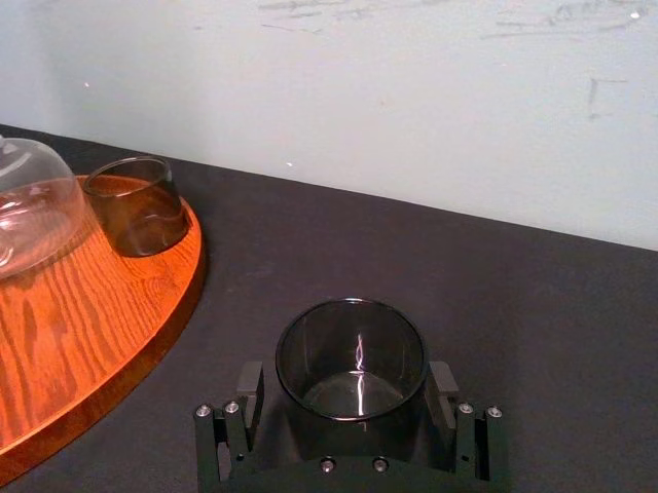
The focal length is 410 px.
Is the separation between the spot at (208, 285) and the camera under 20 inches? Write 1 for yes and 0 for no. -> 1
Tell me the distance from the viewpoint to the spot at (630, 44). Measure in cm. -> Somewhere near 25.7 centimetres.
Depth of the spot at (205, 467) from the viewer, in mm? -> 134 millimetres or so.
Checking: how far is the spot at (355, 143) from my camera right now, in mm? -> Estimated at 383 millimetres.
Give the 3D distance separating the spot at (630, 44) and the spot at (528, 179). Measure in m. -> 0.107 metres or so.
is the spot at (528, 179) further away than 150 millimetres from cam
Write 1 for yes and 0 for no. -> 1
